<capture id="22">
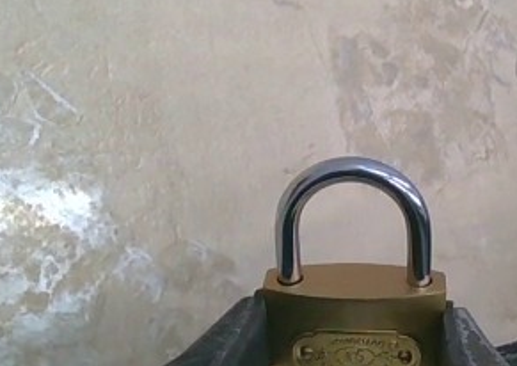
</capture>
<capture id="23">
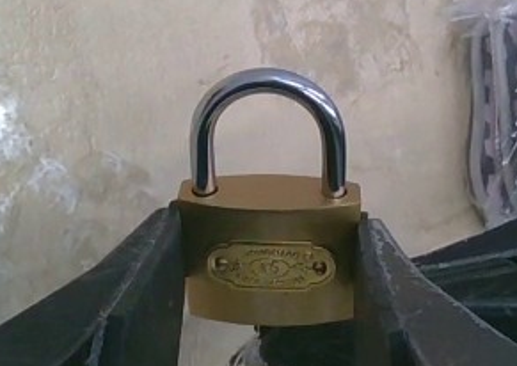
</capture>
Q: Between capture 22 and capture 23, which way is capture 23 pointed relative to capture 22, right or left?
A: right
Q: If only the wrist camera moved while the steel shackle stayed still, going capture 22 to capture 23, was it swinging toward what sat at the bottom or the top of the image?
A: the bottom
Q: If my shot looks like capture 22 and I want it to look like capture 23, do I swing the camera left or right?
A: right
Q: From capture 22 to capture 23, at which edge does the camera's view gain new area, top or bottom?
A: bottom
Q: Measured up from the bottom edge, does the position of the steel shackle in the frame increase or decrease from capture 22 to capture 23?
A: increase
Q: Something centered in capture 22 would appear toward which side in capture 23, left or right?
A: left
